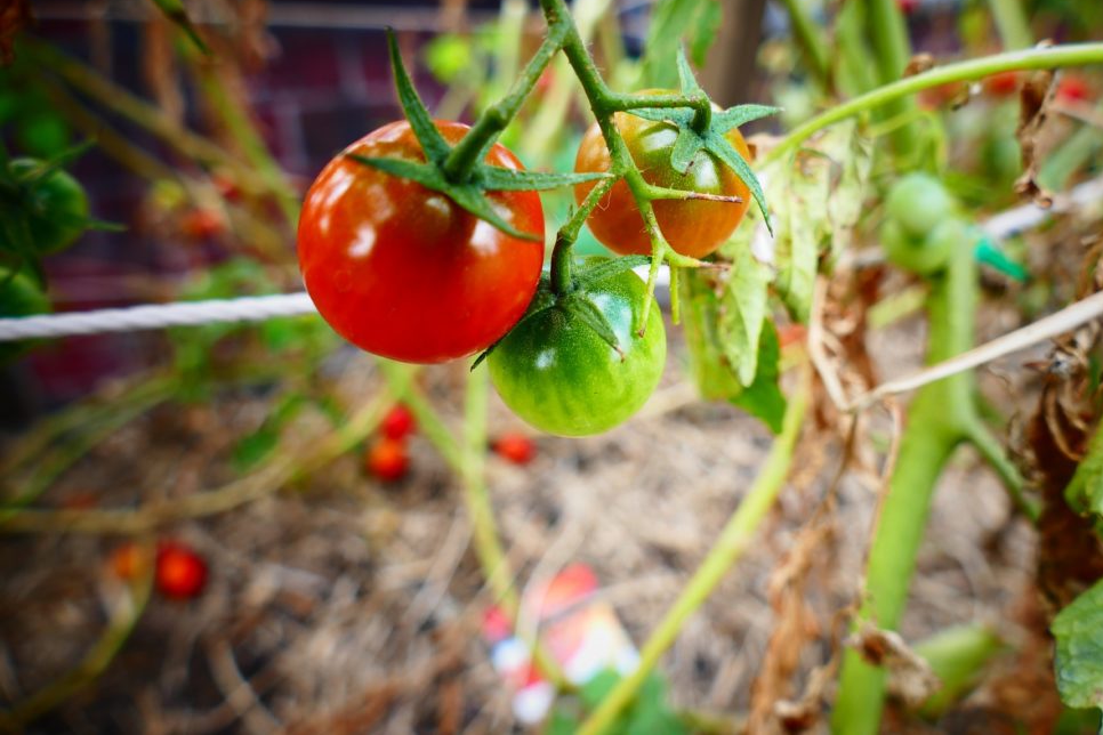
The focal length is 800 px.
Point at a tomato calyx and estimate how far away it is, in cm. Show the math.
Pixel: (448, 169)
Opposite edges: (399, 101), (539, 239)
Span in pixels = sqrt((539 - 399)**2 + (239 - 101)**2) = 197 px
Actual span ~ 2.3 cm
Distance from the camera = focal length * actual span / span in pixels = 800 * 2.3 / 197 = 9.3 cm
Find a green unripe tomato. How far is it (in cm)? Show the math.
Pixel: (581, 361)
Opposite edges: (505, 401), (661, 317)
Span in pixels = sqrt((661 - 505)**2 + (401 - 317)**2) = 177 px
Actual span ~ 2.6 cm
Distance from the camera = focal length * actual span / span in pixels = 800 * 2.6 / 177 = 11.8 cm
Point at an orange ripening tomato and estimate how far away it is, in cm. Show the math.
Pixel: (660, 171)
Opposite edges: (574, 161), (741, 216)
Span in pixels = sqrt((741 - 574)**2 + (216 - 161)**2) = 176 px
Actual span ~ 2.5 cm
Distance from the camera = focal length * actual span / span in pixels = 800 * 2.5 / 176 = 11.4 cm
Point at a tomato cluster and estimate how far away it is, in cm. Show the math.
Pixel: (493, 272)
Opposite edges: (302, 264), (723, 242)
Span in pixels = sqrt((723 - 302)**2 + (264 - 242)**2) = 422 px
Actual span ~ 5.5 cm
Distance from the camera = focal length * actual span / span in pixels = 800 * 5.5 / 422 = 10.4 cm
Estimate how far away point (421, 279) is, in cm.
9.8
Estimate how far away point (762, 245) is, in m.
0.15
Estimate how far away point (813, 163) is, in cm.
15.3
